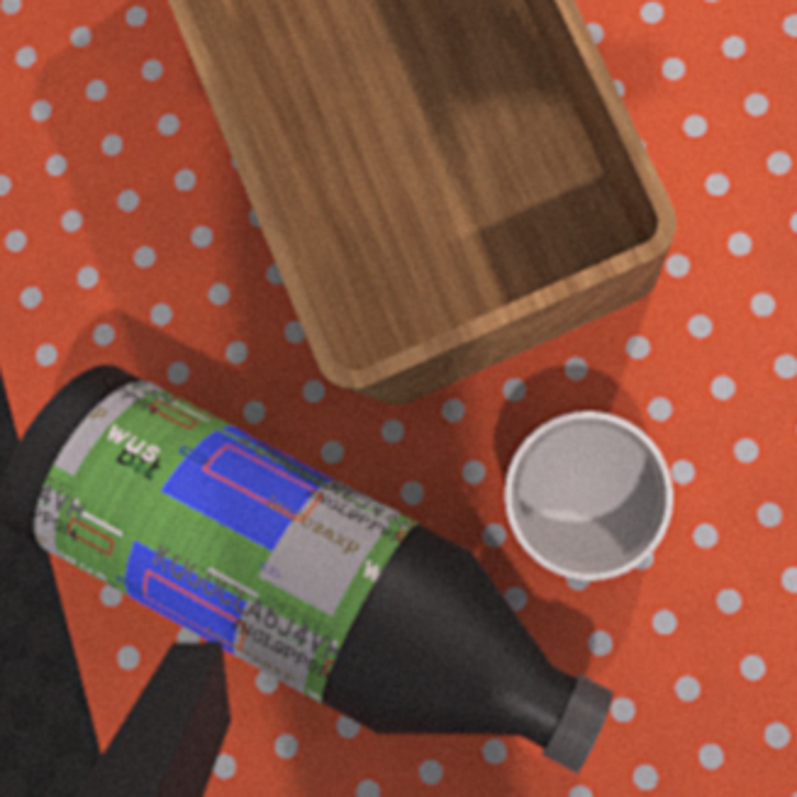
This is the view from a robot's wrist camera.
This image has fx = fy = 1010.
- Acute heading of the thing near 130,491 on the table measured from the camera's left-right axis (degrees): 27
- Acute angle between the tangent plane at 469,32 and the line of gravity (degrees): 90
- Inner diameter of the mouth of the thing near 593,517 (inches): 2.1
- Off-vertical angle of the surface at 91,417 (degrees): 57
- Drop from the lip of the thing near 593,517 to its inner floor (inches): 1.2
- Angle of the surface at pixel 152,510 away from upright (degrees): 87
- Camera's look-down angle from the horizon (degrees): 78
